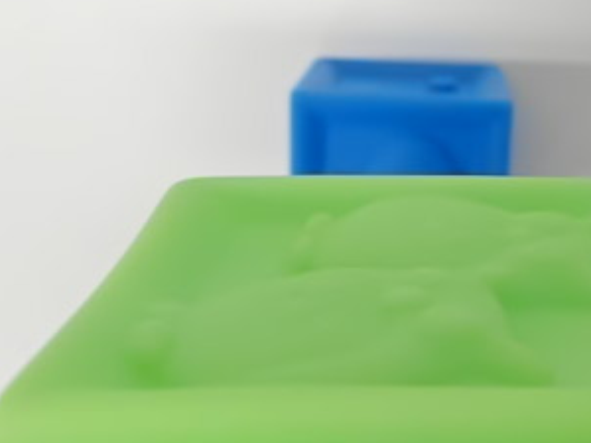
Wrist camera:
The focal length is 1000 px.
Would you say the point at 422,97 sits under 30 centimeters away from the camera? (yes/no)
Yes
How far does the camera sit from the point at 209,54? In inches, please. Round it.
11 inches, roughly.
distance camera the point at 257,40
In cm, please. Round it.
The depth is 29 centimeters.
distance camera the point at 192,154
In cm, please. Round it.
The depth is 30 centimeters.
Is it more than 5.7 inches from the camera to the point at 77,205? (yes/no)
Yes
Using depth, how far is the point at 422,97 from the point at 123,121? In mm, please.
Around 101 millimeters, point to point.
